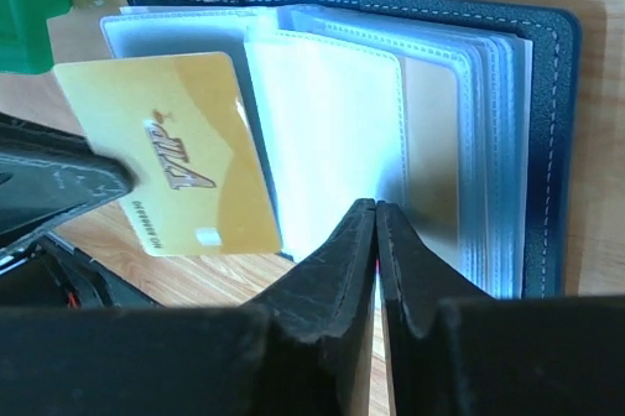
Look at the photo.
If the gripper needs to reach the gold credit card at x=175, y=157, does it go left or right from the camera's viewpoint?
Left.

Which side of the frame, right or left, holds the navy card holder at x=552, y=124?
Right.

